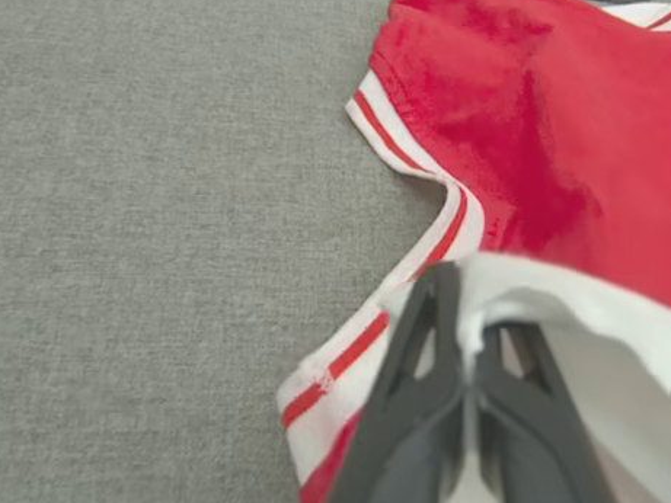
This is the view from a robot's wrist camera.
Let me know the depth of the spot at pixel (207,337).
192 millimeters.
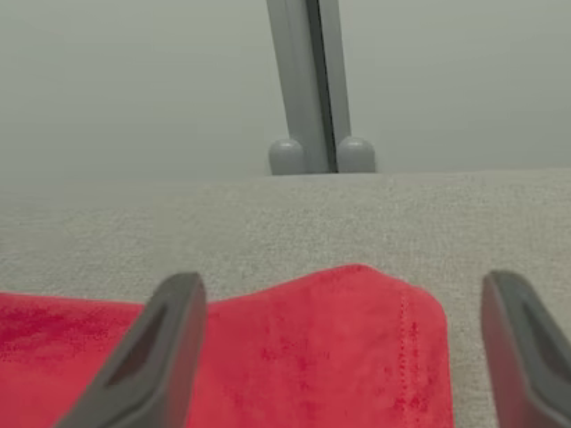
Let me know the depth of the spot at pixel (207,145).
771 millimeters.
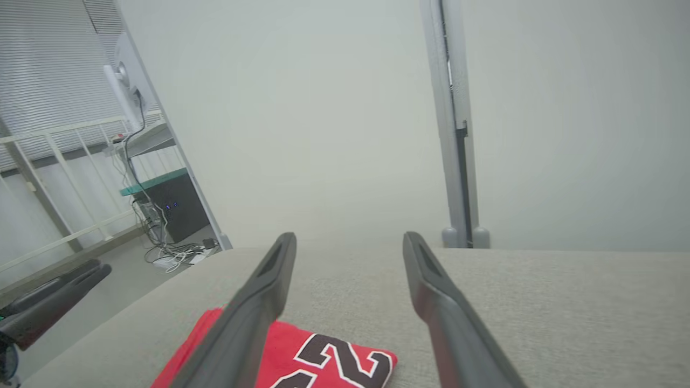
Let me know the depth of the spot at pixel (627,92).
444 millimeters.
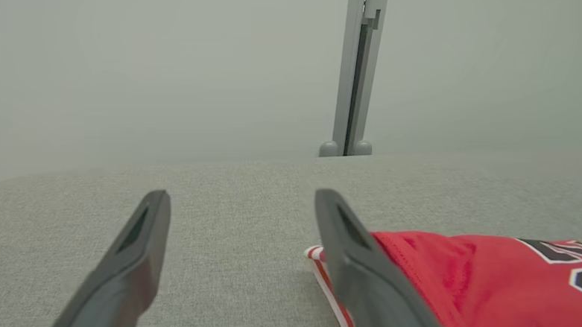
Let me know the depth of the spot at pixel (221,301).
249 millimeters.
